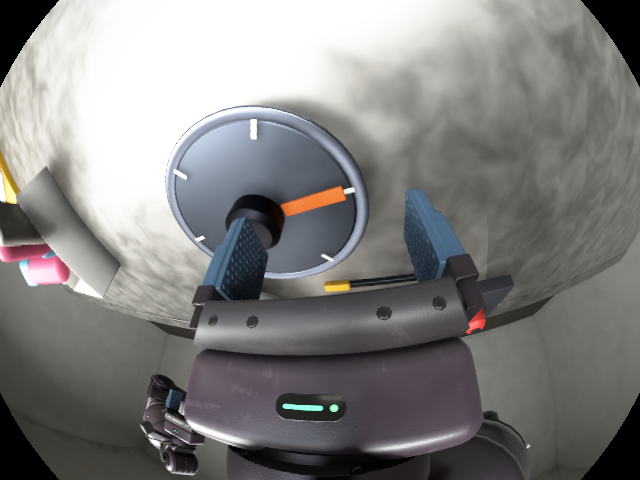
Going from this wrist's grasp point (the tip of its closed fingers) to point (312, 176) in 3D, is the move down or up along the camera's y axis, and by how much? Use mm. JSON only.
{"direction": "up", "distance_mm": 37}

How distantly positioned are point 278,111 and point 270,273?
0.175m

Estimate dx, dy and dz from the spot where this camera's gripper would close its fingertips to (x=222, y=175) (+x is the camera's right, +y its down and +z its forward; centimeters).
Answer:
(-8.1, -4.1, 1.7)

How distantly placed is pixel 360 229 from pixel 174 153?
16.6cm

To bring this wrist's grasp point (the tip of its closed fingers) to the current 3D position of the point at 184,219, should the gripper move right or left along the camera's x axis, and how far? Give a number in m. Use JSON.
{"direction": "left", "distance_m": 0.142}

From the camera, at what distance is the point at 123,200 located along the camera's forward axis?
19.7 centimetres

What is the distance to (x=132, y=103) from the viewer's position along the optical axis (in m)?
0.113

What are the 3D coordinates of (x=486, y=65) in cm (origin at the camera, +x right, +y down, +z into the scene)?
(12.4, -13.0, 8.5)

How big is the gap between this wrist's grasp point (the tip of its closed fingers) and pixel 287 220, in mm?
59

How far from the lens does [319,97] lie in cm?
12.6

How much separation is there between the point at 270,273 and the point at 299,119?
173 millimetres

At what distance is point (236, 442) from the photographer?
0.038m

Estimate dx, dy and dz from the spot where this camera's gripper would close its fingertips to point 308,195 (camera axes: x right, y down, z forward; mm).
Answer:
(-14, -25, 26)

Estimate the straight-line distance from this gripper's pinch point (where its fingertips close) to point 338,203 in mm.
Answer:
39

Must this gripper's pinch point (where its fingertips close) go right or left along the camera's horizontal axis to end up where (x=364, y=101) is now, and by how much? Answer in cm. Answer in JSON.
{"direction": "right", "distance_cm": 2.6}

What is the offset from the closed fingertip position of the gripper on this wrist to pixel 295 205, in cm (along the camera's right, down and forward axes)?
(-2.4, -1.8, 3.1)

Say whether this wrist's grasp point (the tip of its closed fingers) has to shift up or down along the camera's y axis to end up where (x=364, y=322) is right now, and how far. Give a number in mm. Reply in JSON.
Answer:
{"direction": "down", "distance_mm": 33}

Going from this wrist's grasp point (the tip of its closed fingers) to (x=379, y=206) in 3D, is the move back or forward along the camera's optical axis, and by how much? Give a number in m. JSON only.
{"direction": "forward", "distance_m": 0.062}

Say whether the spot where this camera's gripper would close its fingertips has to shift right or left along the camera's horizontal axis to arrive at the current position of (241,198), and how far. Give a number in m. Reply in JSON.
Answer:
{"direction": "left", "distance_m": 0.067}

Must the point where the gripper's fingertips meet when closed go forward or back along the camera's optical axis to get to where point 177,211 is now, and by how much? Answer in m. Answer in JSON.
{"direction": "forward", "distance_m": 0.044}
